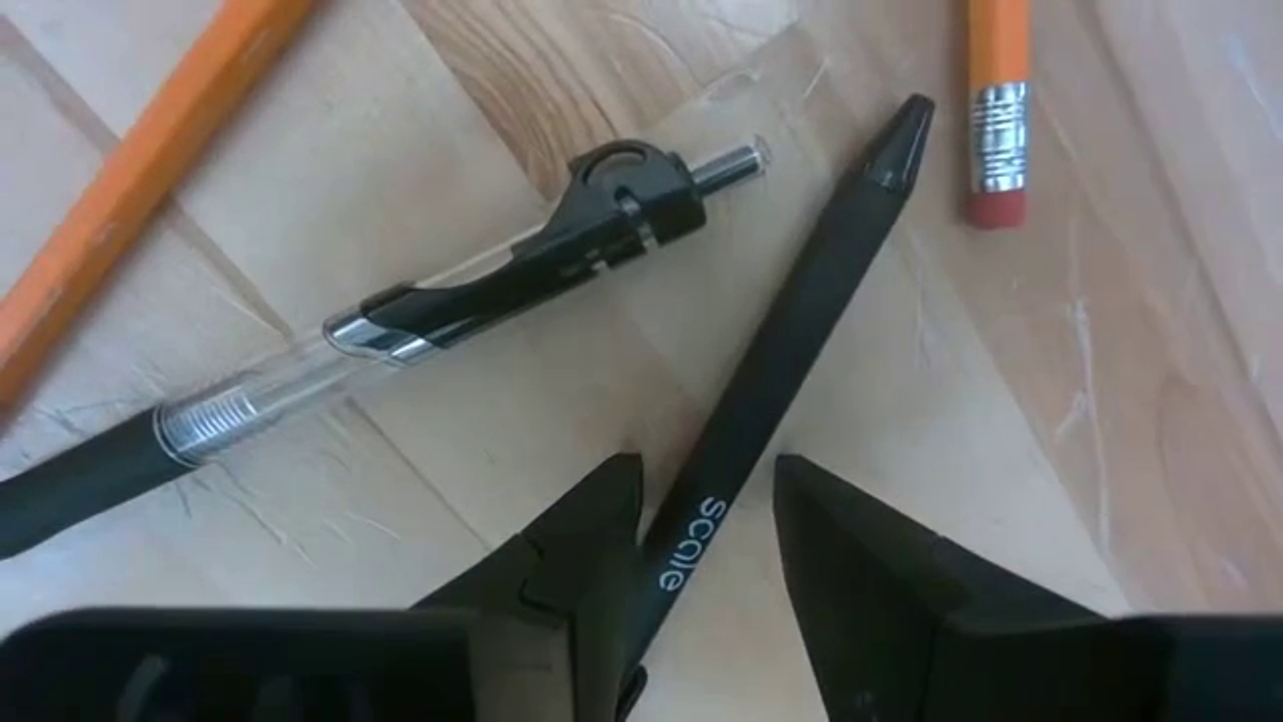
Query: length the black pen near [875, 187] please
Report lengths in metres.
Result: It's about 0.088 metres long.
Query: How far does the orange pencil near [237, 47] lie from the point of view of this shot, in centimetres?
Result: Around 8.2 centimetres.
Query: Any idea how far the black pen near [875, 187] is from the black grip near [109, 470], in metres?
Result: Close to 0.117 metres.
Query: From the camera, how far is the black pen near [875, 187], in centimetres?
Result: Depth: 8.9 centimetres.
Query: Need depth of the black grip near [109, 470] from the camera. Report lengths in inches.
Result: That's 3.7 inches.
